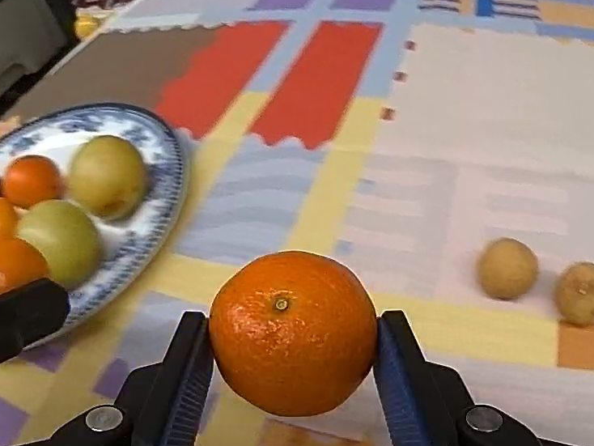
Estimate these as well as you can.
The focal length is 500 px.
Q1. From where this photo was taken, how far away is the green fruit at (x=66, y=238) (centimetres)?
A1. Roughly 23.1 cm from the viewpoint.

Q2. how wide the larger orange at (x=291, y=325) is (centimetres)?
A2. I'd estimate 3.7 cm.

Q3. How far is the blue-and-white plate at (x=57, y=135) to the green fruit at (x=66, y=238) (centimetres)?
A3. Close to 16.0 cm.

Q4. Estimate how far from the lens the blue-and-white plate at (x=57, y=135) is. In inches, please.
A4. 14.1 in, roughly.

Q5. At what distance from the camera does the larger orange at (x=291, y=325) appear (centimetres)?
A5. It's roughly 10.0 cm from the lens.

